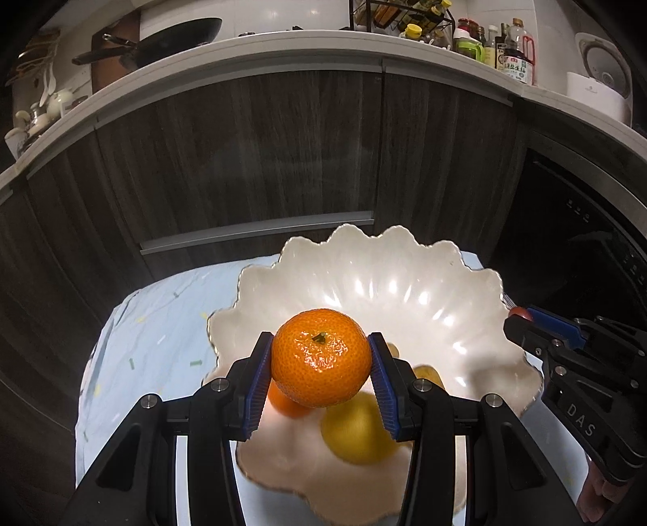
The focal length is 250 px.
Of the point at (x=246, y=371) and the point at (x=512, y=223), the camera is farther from the point at (x=512, y=223).
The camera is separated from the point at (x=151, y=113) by 31.3 cm.
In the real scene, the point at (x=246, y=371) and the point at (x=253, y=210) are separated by 47.0 cm, point to point.
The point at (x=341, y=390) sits 9.3 cm from the camera.
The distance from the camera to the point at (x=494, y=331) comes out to 20.0 cm.
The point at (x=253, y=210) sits 50.4 cm from the camera.
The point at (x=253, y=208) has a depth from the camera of 50.0 cm.
